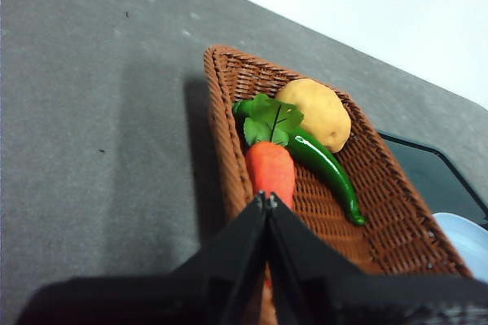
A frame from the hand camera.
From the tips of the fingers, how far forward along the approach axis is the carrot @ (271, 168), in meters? Moving straight along its axis, the tool tip reaches the level of the carrot @ (271, 168) after 0.140 m.
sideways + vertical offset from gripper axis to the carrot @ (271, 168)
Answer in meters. To center the carrot @ (271, 168) on the tool axis, the gripper moves 0.004 m right and 0.055 m down.
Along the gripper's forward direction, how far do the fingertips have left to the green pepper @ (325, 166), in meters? The remaining forward travel before the fingers are even with the green pepper @ (325, 166) is 0.207 m.
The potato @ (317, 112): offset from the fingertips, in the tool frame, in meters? In the end effector's own frame, reaching the potato @ (317, 112) takes a move of 0.050 m right, 0.041 m down and 0.236 m forward.
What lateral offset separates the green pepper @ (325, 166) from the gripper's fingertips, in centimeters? Laterally, the green pepper @ (325, 166) lies away from the gripper tips by 5.7 cm right.
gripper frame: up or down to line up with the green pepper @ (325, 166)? In the gripper's frame, the vertical direction toward the green pepper @ (325, 166) is down.
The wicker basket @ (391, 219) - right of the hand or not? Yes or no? yes
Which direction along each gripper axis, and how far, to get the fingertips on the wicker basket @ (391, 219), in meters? The fingertips will meet the wicker basket @ (391, 219) after a gripper-frame move of 0.113 m right, 0.122 m down and 0.172 m forward.
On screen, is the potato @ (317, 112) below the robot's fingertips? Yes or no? No.
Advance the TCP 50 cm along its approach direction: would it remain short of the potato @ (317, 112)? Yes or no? no
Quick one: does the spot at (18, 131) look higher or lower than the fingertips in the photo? The spot at (18, 131) is higher in the photo.
